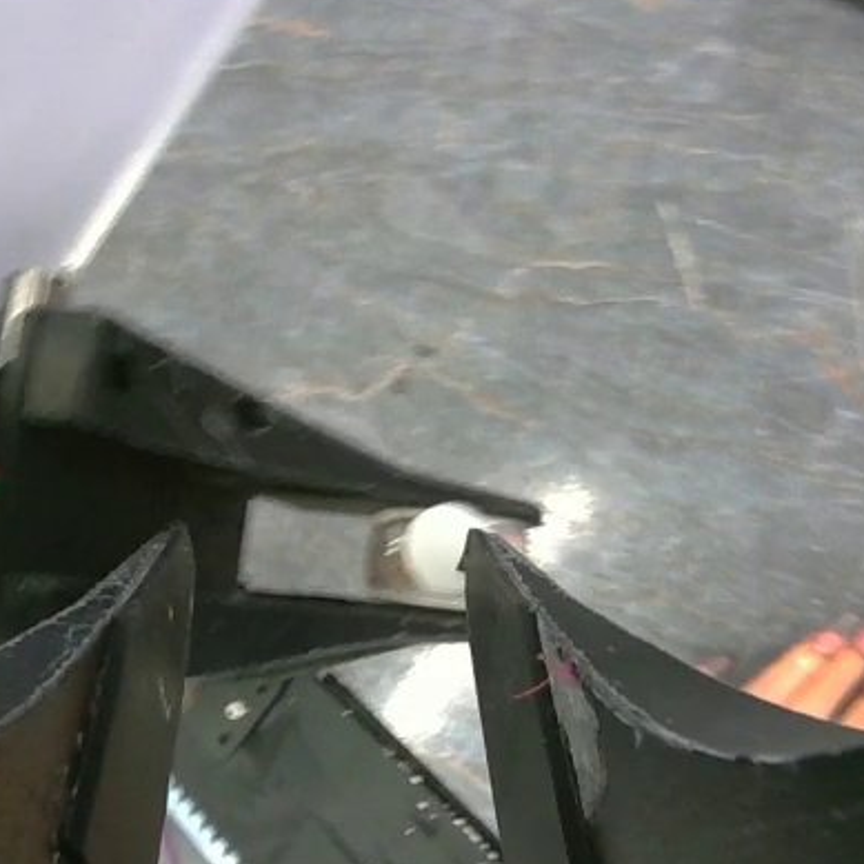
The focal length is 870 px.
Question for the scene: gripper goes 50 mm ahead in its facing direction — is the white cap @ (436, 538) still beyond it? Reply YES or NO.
NO.

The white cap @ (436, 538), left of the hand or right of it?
right

